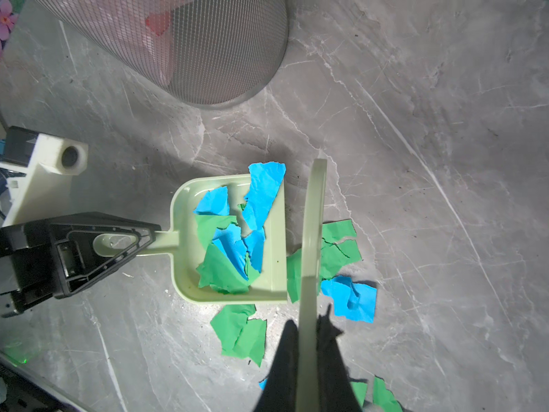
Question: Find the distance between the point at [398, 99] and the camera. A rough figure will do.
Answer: approx. 0.29m

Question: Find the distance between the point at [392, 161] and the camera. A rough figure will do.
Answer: approx. 0.28m

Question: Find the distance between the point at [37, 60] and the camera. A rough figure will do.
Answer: approx. 0.41m

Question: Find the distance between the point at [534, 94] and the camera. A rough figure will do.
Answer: approx. 0.25m

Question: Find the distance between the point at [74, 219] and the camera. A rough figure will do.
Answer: approx. 0.24m

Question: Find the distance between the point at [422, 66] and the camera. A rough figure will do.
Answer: approx. 0.28m

